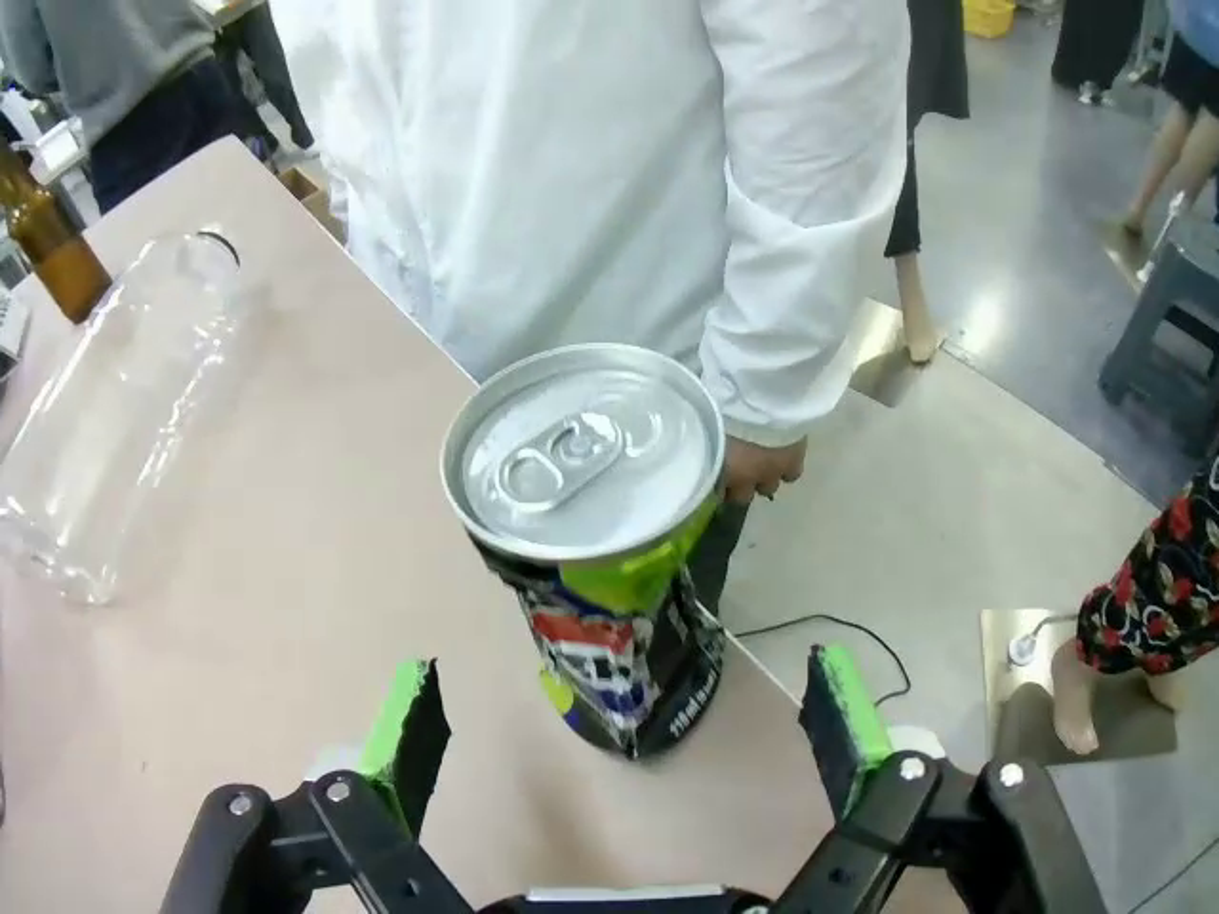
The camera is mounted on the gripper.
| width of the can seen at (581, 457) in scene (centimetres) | 4.1 |
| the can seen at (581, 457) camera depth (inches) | 4.7 |
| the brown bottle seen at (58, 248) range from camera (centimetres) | 40.3 |
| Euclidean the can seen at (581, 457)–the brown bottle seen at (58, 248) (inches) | 21.9 |
